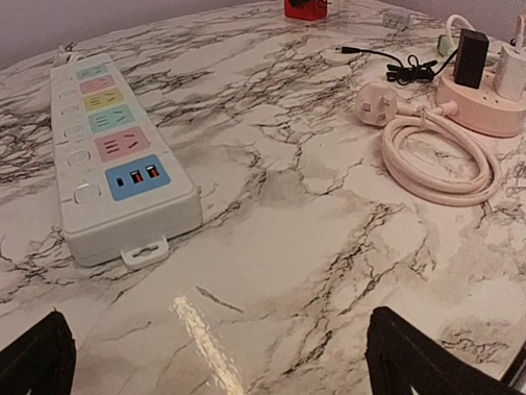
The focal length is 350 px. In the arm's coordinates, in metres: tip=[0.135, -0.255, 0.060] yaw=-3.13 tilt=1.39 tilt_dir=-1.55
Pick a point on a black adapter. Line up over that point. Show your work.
Black adapter: at (474, 43)
Spot straight below the gripper: (228, 389)
Offset right in the picture ≈ 0.237 m
Offset up in the picture ≈ 0.216 m
Picture right, in the arm's axes = (cos(yaw), sin(yaw)) = (cos(-3.13), sin(-3.13)) = (-1.000, -0.012)
Picture up, in the arm's axes = (-sin(yaw), cos(yaw)) = (0.012, -1.000)
Move = offset right * picture right + offset up * picture up = 0.237 * (-1.000, -0.012) + 0.216 * (0.012, -1.000) = (-0.234, -0.219) m
New position = tip + move = (0.135, -0.255) + (-0.234, -0.219) = (-0.099, -0.474) m
Length of the move = sqrt((-0.234)^2 + (-0.219)^2) = 0.320 m
Already lined up (within 0.02 m)? 0.320 >= 0.02, so no
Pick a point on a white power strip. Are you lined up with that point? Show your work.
White power strip: at (129, 197)
Spot straight below the gripper: (228, 389)
Offset right in the picture ≈ -0.050 m
Offset up in the picture ≈ 0.095 m
Picture right, in the arm's axes = (cos(yaw), sin(yaw)) = (cos(-3.13), sin(-3.13)) = (-1.000, -0.012)
Picture up, in the arm's axes = (-sin(yaw), cos(yaw)) = (0.012, -1.000)
Move = offset right * picture right + offset up * picture up = -0.050 * (-1.000, -0.012) + 0.095 * (0.012, -1.000) = (0.051, -0.094) m
New position = tip + move = (0.135, -0.255) + (0.051, -0.094) = (0.186, -0.349) m
Length of the move = sqrt(0.051^2 + (-0.094)^2) = 0.107 m
Lined up (within 0.02 m)? 0.107 >= 0.02, so no
